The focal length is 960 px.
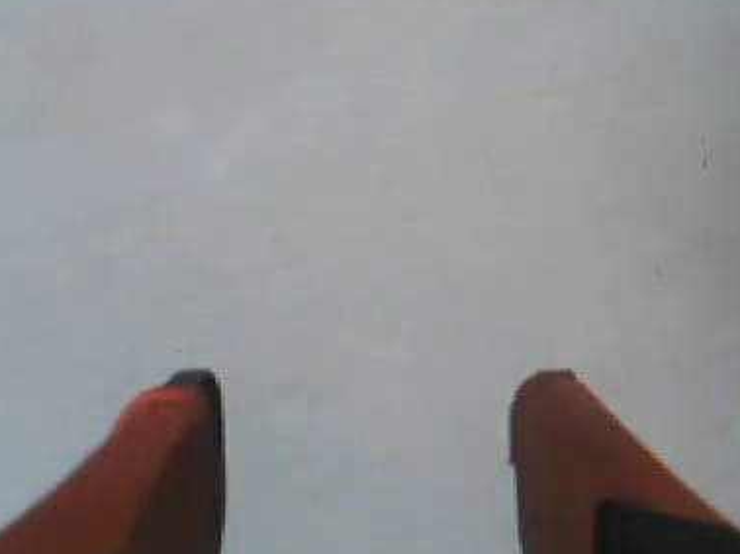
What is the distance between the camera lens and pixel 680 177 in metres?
0.257

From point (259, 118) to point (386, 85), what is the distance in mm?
35

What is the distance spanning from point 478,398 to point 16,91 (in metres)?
0.143

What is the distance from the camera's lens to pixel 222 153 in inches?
9.79

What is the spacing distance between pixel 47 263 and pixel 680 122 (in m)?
0.170

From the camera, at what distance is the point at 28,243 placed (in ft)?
0.807

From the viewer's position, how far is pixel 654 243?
0.256 m

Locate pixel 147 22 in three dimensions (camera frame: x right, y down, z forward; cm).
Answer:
(-5.8, -6.6, 24.7)

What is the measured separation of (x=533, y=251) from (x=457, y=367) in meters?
0.036

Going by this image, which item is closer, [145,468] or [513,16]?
[145,468]

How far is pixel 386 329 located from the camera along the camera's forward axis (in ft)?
0.827

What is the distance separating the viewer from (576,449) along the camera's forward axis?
98 mm

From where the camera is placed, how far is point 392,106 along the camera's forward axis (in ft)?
0.825

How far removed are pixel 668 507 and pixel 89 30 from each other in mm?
205

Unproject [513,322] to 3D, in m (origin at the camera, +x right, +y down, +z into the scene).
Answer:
(0.038, 0.012, 0.254)

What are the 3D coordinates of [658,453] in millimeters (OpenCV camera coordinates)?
(75, 45, 257)

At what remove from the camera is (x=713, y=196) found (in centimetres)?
25.7

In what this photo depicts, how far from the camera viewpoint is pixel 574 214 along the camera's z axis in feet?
0.836

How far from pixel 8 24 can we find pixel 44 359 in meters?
0.086

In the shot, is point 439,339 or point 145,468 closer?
point 145,468

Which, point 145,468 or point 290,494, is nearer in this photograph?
point 145,468
